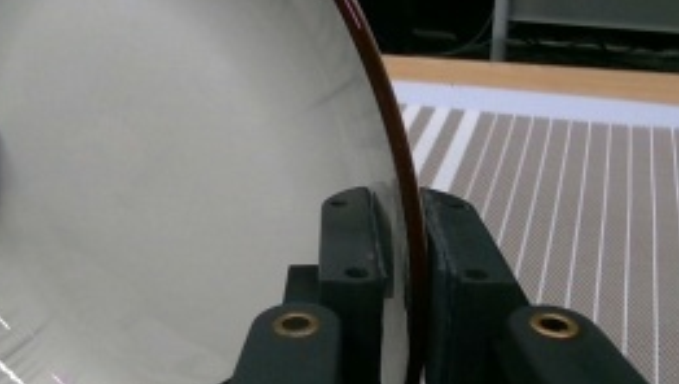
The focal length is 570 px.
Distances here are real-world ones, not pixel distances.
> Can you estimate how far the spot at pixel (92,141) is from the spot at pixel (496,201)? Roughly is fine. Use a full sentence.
A string stretched from the spot at pixel (496,201) to the spot at pixel (92,141) would measure 23cm.
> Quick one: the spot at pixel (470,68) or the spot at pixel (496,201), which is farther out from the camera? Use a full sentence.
In this photo, of the spot at pixel (496,201) and the spot at pixel (470,68), the more distant one is the spot at pixel (470,68).
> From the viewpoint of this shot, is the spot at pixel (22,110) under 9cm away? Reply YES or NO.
NO
